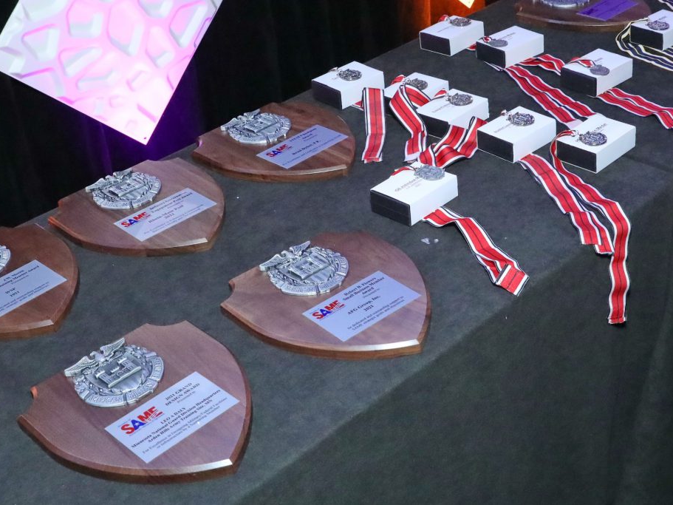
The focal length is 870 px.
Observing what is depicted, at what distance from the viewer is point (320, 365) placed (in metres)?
1.09

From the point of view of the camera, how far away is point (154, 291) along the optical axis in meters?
1.25

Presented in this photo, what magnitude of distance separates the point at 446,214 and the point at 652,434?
51 centimetres

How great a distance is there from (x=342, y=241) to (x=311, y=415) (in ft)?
1.07

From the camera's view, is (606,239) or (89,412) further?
(606,239)

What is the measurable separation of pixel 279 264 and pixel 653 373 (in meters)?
0.65

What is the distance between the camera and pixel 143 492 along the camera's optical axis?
3.07 ft

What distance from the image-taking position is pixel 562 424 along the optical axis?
4.27 ft

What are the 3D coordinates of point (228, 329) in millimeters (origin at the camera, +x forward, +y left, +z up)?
(1164, 145, -103)

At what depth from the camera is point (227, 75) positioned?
6.82 ft

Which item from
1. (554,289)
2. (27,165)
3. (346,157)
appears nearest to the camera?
(554,289)

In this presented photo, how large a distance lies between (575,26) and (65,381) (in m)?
1.37

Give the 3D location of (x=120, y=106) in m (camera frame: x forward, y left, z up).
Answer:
(1.66, 0.41, 0.28)

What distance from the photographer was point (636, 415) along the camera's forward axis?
1.43m

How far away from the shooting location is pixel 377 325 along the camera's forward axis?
43.5 inches

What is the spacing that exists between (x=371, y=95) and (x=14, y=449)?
36.8 inches

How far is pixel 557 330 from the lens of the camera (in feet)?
4.08

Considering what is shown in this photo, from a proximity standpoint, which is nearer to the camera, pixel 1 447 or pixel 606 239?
pixel 1 447

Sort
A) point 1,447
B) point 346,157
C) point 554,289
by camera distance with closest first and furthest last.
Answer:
point 1,447, point 554,289, point 346,157

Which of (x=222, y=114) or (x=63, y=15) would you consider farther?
(x=222, y=114)

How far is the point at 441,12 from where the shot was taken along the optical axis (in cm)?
249

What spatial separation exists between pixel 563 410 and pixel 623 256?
244 millimetres

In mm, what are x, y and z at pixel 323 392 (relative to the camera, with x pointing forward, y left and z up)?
(1047, 16, -169)
